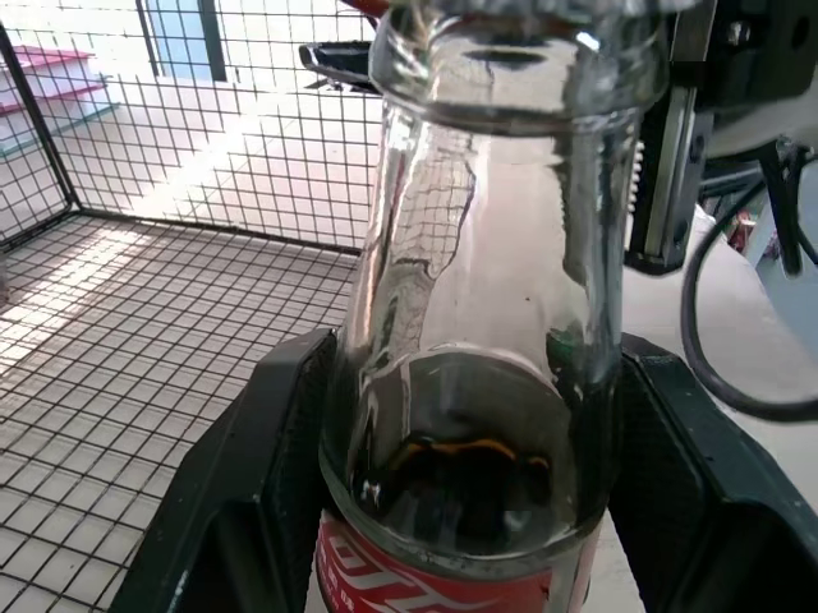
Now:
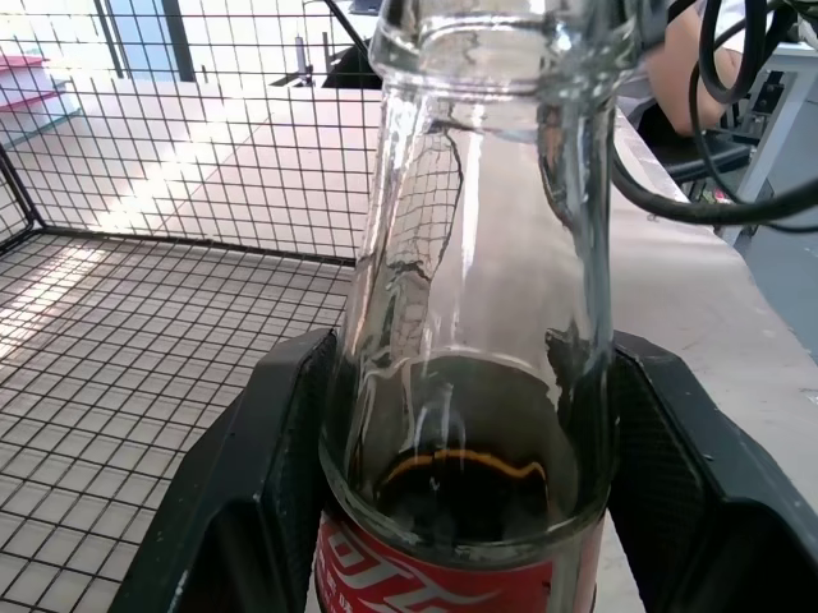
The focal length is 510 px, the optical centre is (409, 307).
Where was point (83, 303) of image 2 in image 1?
[115, 279]
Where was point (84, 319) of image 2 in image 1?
[115, 294]
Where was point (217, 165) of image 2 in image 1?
[247, 155]
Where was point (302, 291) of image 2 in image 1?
[320, 278]
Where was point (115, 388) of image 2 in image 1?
[141, 357]
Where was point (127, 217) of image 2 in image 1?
[159, 202]
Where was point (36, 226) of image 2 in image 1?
[74, 208]
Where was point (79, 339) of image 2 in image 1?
[110, 311]
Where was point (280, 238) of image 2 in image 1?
[302, 227]
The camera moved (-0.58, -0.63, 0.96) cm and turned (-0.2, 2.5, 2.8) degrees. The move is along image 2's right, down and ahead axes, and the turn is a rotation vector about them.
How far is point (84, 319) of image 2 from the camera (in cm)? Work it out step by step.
Same point in image 1: (115, 294)
Lens distortion: small
Corrected for the turn = (115, 294) rotated by (0.2, -2.5, -2.8) degrees = (84, 307)
Disparity in y = 307 - 319 = -12 px
Pixels from centre = 307 - 307 = 0 px
Depth = (focal length * move down - pixels from centre * move ahead) / disparity = (510 * (-0.63) - 0 * 0.96) / (-12) = (-321.3 - 0) / (-12) = -321.3 / (-12) = 26.8 cm
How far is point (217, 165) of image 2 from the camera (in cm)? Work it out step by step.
Same point in image 1: (247, 155)
Lens distortion: small
Corrected for the turn = (247, 155) rotated by (0.2, -2.5, -2.8) degrees = (215, 159)
Disparity in y = 159 - 165 = -6 px, too small to triangulate
Estimated depth ~ 41.8 cm
